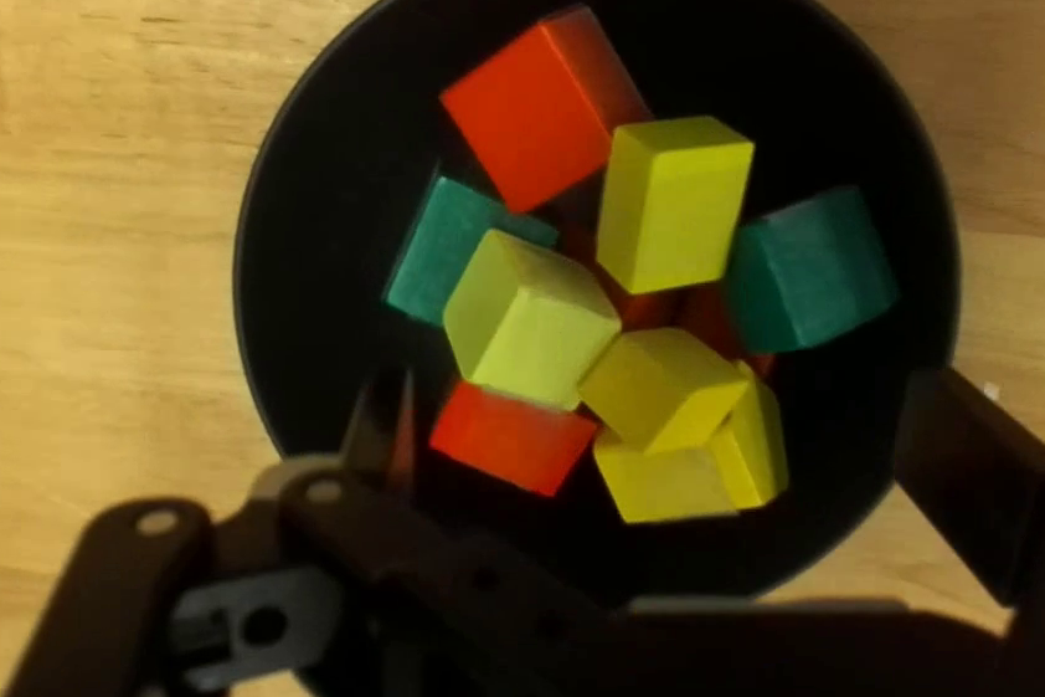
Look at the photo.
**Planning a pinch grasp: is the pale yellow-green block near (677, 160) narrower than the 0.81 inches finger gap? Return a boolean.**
false

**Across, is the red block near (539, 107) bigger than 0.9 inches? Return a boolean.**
true

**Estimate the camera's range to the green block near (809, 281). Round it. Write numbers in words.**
nine inches

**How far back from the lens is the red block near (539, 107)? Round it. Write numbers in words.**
nine inches

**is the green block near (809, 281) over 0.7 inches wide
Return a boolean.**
true

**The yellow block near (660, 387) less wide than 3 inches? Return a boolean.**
true

